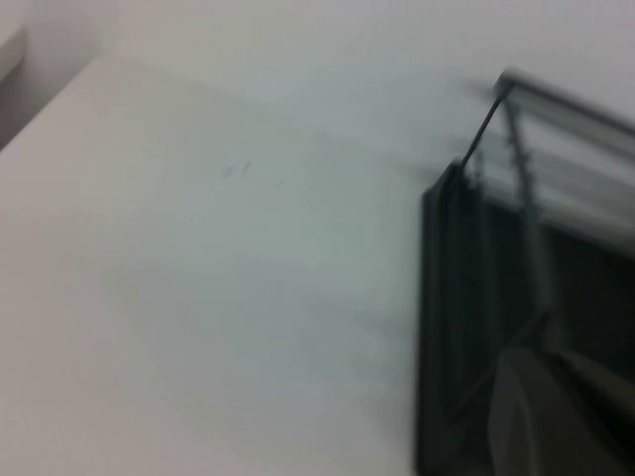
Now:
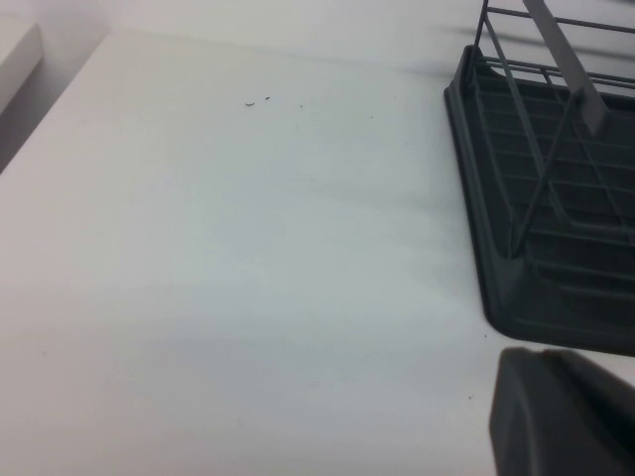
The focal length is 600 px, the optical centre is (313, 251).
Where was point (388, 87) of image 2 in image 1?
[372, 172]
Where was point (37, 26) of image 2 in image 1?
[25, 29]
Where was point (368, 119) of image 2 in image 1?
[345, 207]
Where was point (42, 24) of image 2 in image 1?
[29, 28]
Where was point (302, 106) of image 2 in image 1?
[281, 180]
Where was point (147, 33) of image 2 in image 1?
[140, 62]
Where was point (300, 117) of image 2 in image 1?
[276, 193]
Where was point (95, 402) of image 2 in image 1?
out of view
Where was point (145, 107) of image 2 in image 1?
[118, 154]
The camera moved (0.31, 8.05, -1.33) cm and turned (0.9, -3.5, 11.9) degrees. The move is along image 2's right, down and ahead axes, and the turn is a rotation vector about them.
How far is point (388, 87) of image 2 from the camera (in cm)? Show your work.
Match in image 1: (372, 172)
Lens distortion: small
Without the rotation = (372, 172) rotated by (-0.9, 3.5, -11.9) degrees = (392, 167)
Parallax in y = 167 - 87 = 80 px
Pixels from centre = 167 - 251 = -84 px
Depth = (focal length * move down - pixels from centre * move ahead) / parallax = (600 * 8.05 - (-84) * (-1.33)) / 80 = (4830 - 111.72) / 80 = 4718.28 / 80 = 59.0 cm
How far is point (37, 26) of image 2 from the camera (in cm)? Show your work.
Match in image 1: (25, 29)
Lens distortion: small
Without the rotation = (25, 29) rotated by (-0.9, 3.5, -11.9) degrees = (33, 104)
Parallax in y = 104 - 26 = 78 px
Pixels from centre = 104 - 251 = -147 px
Depth = (focal length * move down - pixels from centre * move ahead) / parallax = (600 * 8.05 - (-147) * (-1.33)) / 78 = (4830 - 195.51) / 78 = 4634.49 / 78 = 59.4 cm
